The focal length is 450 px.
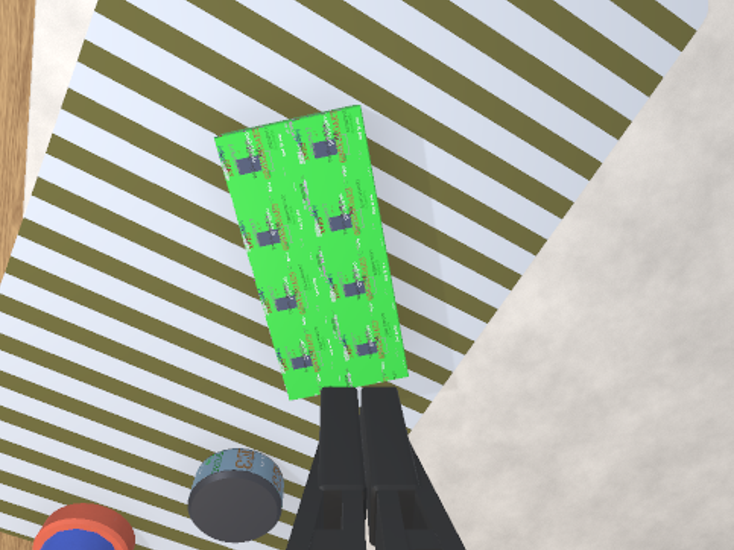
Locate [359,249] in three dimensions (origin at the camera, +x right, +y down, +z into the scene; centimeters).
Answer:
(-0.7, -1.8, 32.8)

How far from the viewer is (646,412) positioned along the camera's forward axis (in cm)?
46.4

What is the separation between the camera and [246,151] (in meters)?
0.293

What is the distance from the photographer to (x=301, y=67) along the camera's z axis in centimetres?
31.3

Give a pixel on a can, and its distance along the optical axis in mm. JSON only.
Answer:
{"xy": [236, 496], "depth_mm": 403}

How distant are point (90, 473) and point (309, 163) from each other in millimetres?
365

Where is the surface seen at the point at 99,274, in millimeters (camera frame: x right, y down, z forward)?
(-216, -1, 351)

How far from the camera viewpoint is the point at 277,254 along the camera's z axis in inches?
12.67

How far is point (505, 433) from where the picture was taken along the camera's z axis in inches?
17.92

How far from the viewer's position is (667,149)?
1.208 feet

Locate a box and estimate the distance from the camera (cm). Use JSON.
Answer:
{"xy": [316, 248], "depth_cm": 32.4}

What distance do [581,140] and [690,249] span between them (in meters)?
0.143

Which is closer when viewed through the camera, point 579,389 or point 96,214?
point 96,214

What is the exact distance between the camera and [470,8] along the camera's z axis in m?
0.313

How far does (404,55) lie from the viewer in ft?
1.046

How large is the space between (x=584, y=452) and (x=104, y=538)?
1.547 ft

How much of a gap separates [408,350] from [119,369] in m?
0.253
